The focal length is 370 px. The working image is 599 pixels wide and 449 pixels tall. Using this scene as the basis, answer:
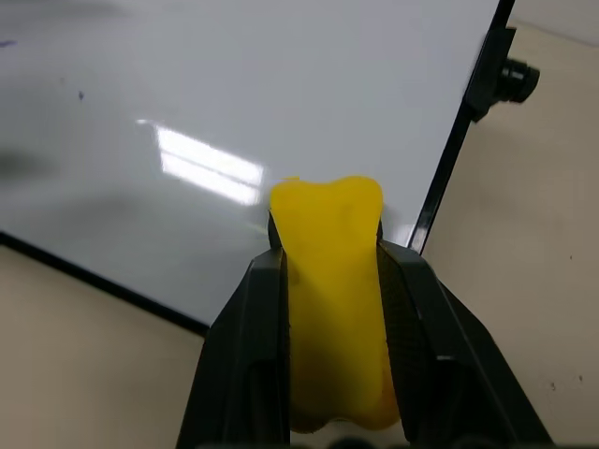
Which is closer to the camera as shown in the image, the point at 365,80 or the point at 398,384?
the point at 398,384

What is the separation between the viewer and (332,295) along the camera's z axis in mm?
94

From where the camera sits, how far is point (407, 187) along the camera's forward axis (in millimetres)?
133

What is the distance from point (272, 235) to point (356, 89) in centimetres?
7.0

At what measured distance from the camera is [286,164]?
134 mm

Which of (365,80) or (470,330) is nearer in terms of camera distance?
(470,330)

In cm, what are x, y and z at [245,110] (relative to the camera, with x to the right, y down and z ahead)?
(-1.8, -4.2, 13.8)

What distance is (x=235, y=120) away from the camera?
0.137m

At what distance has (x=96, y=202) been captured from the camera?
0.129 meters

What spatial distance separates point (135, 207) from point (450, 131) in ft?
0.387

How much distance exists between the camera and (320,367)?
89 millimetres

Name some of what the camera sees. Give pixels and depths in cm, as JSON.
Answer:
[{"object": "small black knob", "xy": [517, 77], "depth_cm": 13.8}, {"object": "yellow eraser", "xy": [332, 281], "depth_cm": 9.5}]

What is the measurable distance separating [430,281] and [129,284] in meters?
0.095

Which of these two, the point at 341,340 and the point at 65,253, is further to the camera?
the point at 65,253

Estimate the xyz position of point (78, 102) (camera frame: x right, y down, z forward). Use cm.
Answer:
(-8.3, -4.7, 14.0)

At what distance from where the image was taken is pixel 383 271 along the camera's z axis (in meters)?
0.092

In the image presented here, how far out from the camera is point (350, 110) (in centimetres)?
13.9
